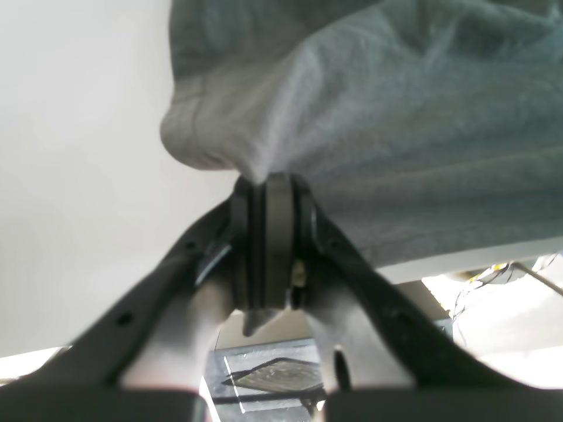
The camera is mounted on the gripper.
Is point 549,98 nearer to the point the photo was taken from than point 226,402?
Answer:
Yes.
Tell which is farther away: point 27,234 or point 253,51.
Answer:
Point 27,234.
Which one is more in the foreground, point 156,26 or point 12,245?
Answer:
Point 156,26.
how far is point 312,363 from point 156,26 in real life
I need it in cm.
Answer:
56.1 cm.
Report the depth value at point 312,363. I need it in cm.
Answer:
57.0 cm.
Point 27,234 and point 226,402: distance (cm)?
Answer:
53.8 cm.
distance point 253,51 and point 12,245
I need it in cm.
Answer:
21.9 cm.
